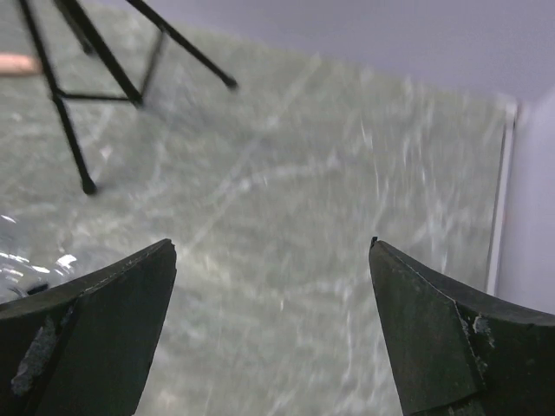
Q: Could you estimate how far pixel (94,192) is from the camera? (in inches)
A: approx. 20.4 inches
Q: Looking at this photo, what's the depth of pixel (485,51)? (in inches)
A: approx. 19.7 inches
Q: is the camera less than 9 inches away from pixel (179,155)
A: no
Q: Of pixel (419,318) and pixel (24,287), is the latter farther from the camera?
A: yes
